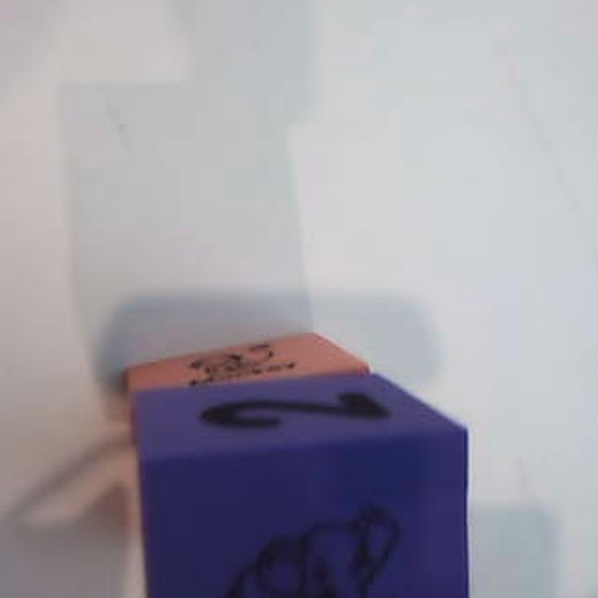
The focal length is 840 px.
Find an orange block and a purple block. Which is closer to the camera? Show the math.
Orange block: at (246, 366), depth ≈ 18.8 cm
Purple block: at (305, 567), depth ≈ 12.4 cm
Comparison: 12.4 < 18.8
Closer to the camera: purple block
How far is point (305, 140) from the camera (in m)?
0.21
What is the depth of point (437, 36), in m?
0.21
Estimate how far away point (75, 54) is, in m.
0.20
